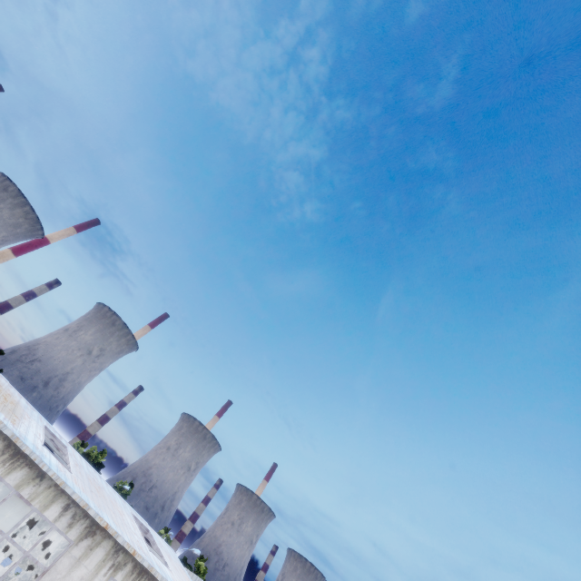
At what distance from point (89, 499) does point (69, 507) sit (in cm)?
89

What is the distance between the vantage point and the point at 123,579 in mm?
13125

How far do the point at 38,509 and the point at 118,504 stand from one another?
722 centimetres

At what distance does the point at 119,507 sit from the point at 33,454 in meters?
8.30

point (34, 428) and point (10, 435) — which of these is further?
point (34, 428)

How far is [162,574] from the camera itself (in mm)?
14156

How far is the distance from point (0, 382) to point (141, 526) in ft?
40.9

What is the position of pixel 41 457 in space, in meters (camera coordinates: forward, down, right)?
(11.95, 6.85, -10.25)

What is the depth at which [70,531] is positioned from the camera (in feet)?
40.1

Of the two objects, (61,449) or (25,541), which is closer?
(61,449)

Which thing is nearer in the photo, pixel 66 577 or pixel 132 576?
pixel 66 577

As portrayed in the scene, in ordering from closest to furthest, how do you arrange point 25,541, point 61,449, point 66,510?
point 66,510, point 61,449, point 25,541

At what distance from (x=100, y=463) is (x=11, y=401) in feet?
139

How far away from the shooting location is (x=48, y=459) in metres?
12.5

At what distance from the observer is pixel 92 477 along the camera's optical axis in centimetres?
1697

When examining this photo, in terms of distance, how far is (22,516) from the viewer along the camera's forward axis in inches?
877

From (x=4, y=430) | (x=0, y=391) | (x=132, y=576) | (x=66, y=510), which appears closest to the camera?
(x=4, y=430)

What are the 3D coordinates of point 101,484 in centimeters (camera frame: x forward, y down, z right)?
(1777, 1185, -1158)

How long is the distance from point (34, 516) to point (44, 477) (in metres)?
17.6

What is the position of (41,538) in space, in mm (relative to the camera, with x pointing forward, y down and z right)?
(11633, 9942, -9979)

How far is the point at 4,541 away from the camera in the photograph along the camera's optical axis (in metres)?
21.4

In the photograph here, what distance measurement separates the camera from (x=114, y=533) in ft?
42.3

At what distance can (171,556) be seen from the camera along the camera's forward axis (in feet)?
62.5
